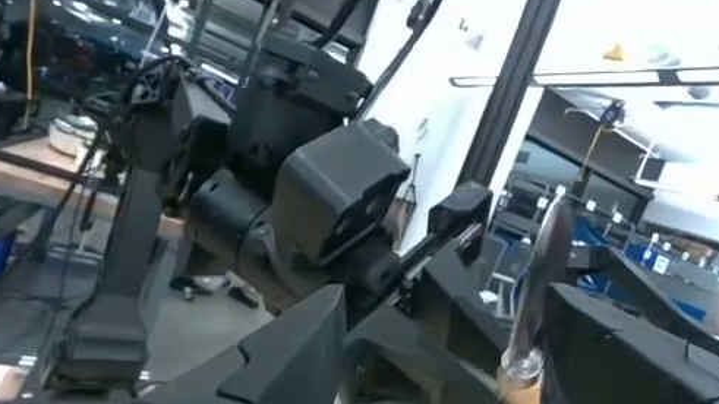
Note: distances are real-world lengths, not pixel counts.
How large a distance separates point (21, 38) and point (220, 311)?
2349 millimetres

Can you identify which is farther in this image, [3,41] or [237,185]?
[3,41]

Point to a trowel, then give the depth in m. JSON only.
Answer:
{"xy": [519, 400], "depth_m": 0.176}

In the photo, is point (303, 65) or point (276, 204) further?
point (303, 65)

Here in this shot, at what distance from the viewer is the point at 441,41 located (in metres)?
5.09

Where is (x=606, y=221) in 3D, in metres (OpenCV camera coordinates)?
(2.862, 0.225, 5.229)

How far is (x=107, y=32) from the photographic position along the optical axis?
143.04 inches

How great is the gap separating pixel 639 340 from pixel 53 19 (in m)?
4.32

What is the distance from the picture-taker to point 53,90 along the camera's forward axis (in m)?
3.64

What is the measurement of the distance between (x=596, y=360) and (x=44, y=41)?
432.0 centimetres

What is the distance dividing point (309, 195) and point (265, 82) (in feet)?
0.29

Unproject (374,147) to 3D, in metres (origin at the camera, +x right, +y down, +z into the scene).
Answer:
(0.007, -0.023, 0.203)

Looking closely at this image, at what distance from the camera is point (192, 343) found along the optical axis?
2727mm

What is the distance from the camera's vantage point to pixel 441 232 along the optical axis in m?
0.26

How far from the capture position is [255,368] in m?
0.07

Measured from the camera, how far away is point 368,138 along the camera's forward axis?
0.20m

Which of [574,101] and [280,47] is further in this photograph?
[574,101]

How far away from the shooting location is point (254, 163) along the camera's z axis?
26.3cm
